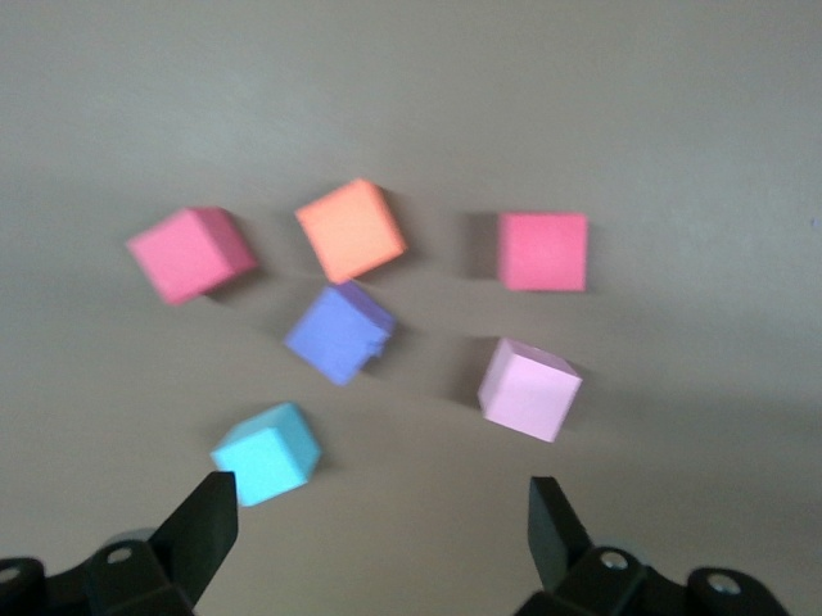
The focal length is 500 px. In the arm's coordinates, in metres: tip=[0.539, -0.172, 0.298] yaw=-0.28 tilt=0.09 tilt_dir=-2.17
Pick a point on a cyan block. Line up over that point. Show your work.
Cyan block: pixel (267, 452)
Where the gripper would land: (413, 324)
Offset right in the picture ≈ -0.126 m
Offset up in the picture ≈ -0.101 m
Picture right, in the arm's axes = (cos(yaw), sin(yaw)) = (cos(-0.28), sin(-0.28)) = (0.961, -0.276)
Picture up, in the arm's axes = (-sin(yaw), cos(yaw)) = (0.276, 0.961)
Move = offset right * picture right + offset up * picture up = -0.126 * (0.961, -0.276) + (-0.101) * (0.276, 0.961) = (-0.149, -0.062) m
New position = tip + move = (0.539, -0.172) + (-0.149, -0.062) = (0.390, -0.234) m
Distance to move = sqrt((-0.149)^2 + (-0.062)^2) = 0.161 m
Already lined up (within 0.02 m)? 0.161 >= 0.02, so no
